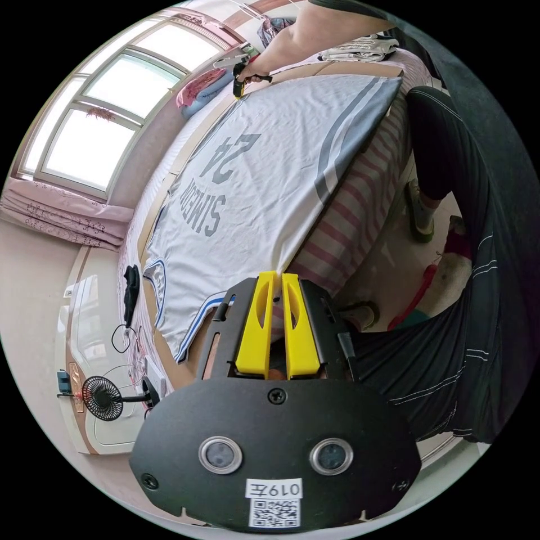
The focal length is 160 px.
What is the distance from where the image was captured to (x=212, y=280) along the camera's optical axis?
340mm

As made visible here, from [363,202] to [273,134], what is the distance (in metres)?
0.29

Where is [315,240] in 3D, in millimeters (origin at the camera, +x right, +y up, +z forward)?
(79, 60, 273)

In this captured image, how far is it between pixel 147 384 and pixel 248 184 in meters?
0.95

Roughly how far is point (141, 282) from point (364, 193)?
1.19m

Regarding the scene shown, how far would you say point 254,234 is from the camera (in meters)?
0.29

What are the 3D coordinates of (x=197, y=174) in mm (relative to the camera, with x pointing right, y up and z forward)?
(-301, 406, 528)

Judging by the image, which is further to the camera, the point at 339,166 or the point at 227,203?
the point at 227,203

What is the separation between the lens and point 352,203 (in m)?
0.26

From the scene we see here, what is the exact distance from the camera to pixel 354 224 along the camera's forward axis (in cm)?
28.1

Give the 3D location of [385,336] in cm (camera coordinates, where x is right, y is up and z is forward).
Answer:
(26.5, -14.4, 29.7)

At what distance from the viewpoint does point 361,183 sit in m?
0.25

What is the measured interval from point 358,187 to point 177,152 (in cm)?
161.7

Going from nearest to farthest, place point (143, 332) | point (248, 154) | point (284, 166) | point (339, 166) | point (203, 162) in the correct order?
point (339, 166), point (284, 166), point (248, 154), point (203, 162), point (143, 332)

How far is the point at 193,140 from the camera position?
756 millimetres

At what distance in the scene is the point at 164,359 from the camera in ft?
1.49

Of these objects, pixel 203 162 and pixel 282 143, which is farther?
pixel 203 162

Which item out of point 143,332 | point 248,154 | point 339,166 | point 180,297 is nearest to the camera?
point 339,166

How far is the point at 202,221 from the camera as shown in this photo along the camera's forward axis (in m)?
0.41

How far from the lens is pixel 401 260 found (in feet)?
2.51

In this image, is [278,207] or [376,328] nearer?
[278,207]

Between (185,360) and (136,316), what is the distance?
0.76 meters

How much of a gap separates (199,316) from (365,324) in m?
0.79
